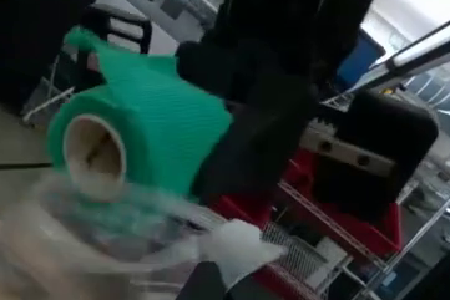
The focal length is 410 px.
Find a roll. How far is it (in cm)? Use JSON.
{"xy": [138, 127], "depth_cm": 12.7}
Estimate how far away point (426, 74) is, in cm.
354.8
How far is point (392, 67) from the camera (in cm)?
269.6
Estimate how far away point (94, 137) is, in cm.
13.8
